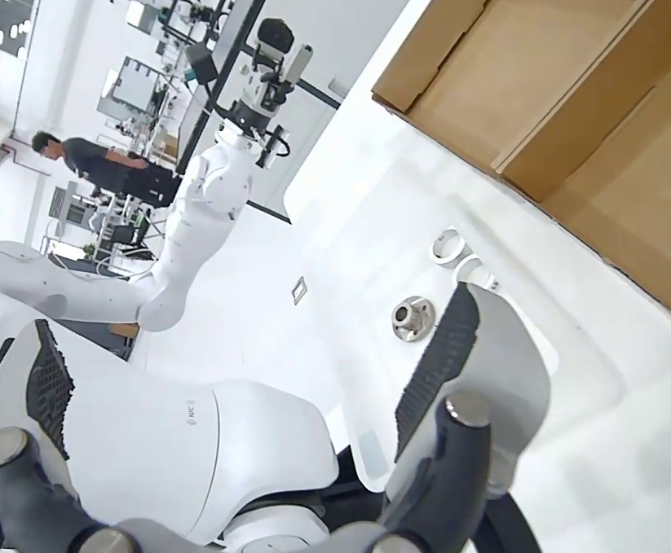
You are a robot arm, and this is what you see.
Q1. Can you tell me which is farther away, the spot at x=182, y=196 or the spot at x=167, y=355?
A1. The spot at x=167, y=355

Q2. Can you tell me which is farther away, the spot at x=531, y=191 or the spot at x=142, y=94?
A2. The spot at x=142, y=94

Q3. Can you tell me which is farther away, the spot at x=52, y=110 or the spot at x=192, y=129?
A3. The spot at x=52, y=110

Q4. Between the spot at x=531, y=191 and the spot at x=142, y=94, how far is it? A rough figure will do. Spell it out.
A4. Five hundred sixty-eight centimetres

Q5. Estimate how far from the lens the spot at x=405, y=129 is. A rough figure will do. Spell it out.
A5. Sixty-five centimetres

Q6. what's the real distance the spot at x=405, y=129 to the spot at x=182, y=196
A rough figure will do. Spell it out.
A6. Thirty-eight centimetres

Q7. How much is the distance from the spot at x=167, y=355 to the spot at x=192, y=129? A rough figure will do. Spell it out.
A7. Three hundred twenty-five centimetres

